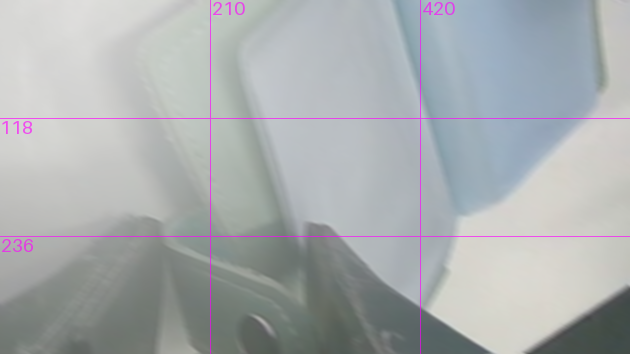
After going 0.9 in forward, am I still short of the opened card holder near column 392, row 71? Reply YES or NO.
YES.
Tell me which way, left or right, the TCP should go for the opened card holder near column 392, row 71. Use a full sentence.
Compared with the jaws, the opened card holder near column 392, row 71 is off to the right.
